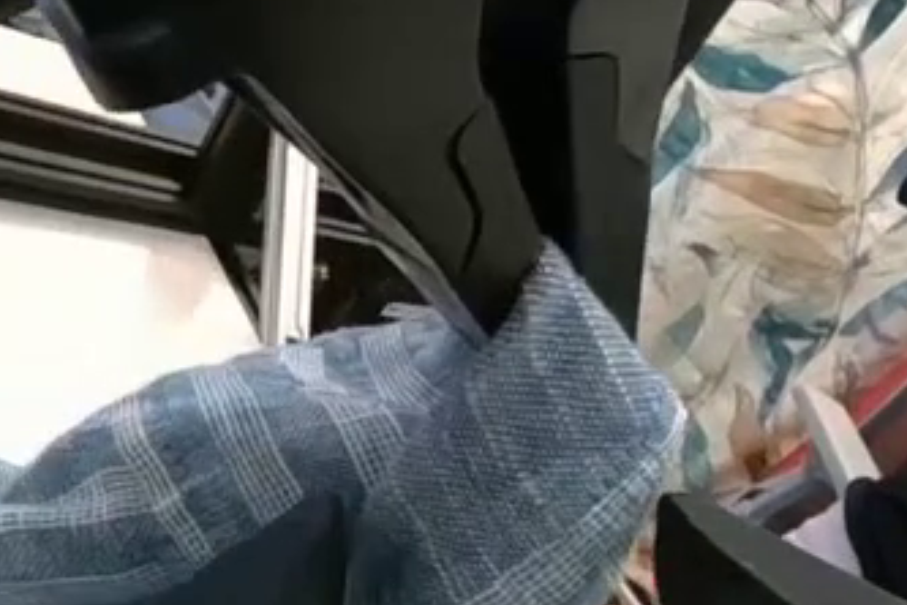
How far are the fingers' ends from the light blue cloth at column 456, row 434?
About 0.014 m straight-line.

